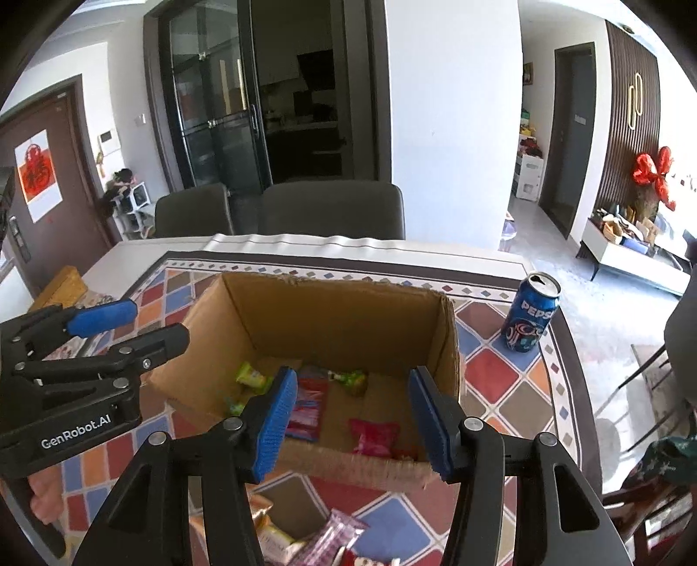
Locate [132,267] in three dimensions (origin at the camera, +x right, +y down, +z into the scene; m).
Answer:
(-0.673, -0.100, 0.614)

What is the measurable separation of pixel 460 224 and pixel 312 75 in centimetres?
281.6

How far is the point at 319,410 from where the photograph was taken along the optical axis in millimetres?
284

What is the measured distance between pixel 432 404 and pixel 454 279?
417 millimetres

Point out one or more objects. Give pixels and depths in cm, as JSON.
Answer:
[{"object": "pink packet", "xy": [375, 436], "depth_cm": 24.1}]

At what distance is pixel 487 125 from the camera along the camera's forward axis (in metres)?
0.886

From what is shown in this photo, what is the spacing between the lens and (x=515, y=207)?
8.167ft

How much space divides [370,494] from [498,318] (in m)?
0.321

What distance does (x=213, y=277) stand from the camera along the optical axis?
526 mm

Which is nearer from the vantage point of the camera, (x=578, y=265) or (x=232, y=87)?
(x=232, y=87)

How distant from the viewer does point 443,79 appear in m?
0.797

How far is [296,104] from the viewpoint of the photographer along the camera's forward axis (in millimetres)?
2709

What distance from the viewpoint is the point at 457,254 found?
532mm

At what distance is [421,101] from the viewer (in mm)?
897

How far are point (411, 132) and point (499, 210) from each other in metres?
0.577

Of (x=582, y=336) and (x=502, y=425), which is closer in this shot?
(x=502, y=425)

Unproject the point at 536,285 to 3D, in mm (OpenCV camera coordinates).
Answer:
(231, -19, 279)

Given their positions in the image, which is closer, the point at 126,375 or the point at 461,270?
the point at 126,375
